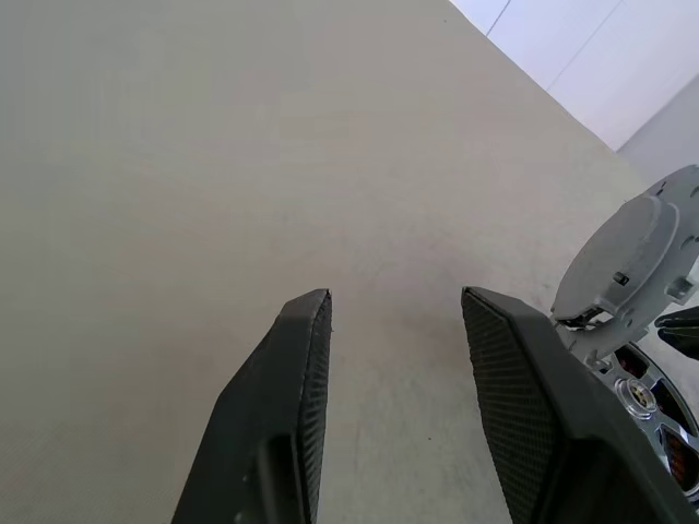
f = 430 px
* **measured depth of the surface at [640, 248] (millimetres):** 146
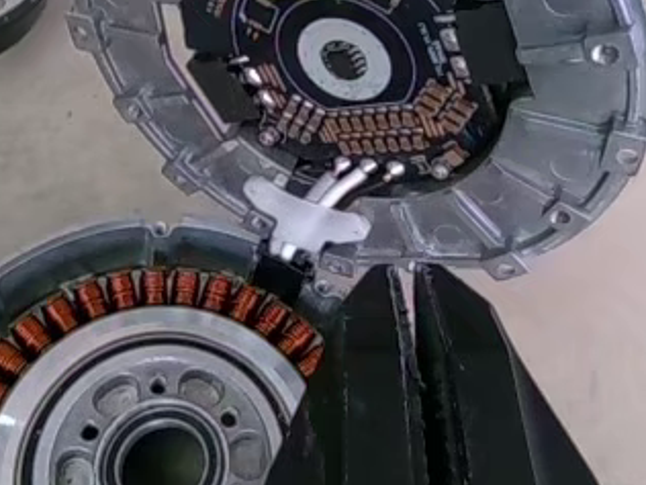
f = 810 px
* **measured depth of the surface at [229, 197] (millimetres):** 135
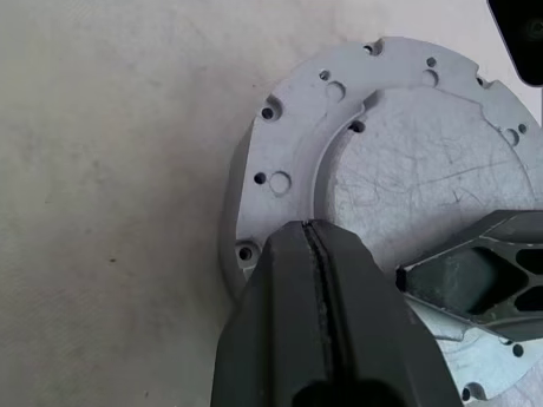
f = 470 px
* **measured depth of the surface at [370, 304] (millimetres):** 66
